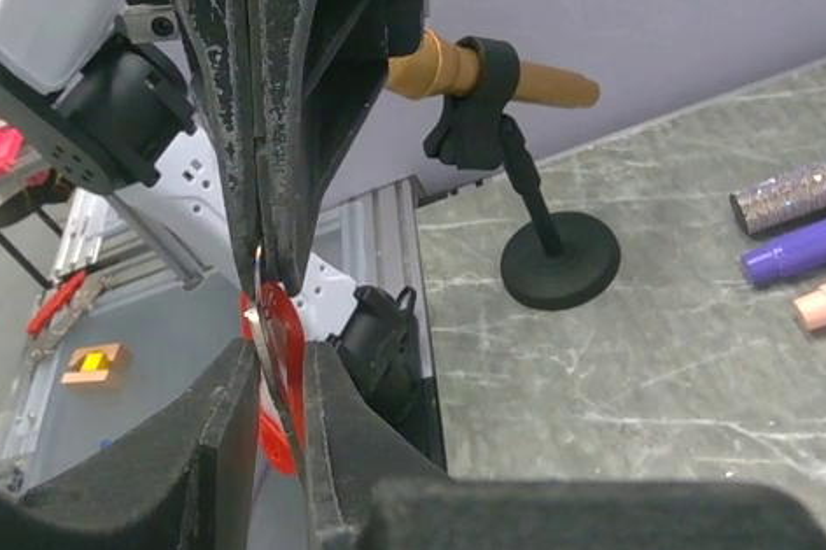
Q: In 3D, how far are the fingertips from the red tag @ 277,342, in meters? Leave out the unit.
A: 0.008
